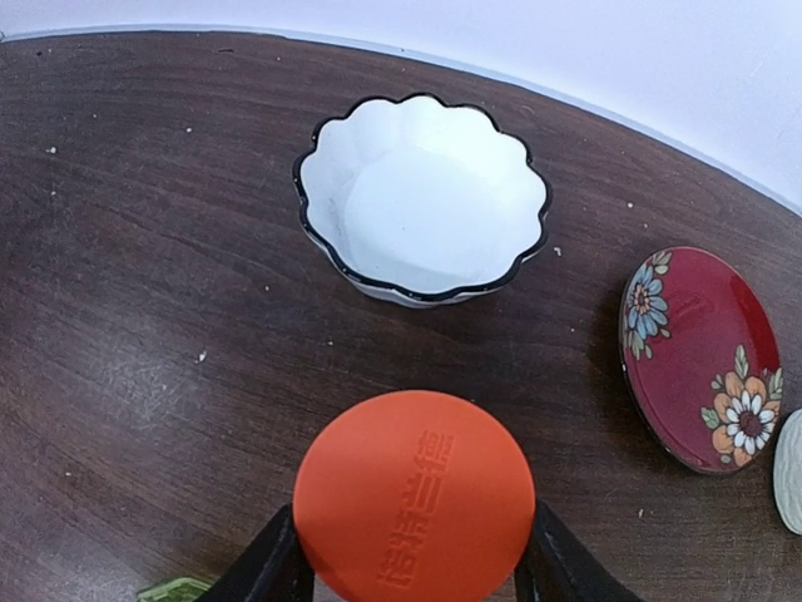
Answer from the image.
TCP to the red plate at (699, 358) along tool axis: 14.0 cm
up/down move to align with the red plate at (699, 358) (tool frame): down 4.5 cm
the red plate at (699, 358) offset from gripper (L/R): right 19.5 cm
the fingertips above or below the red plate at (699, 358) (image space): below
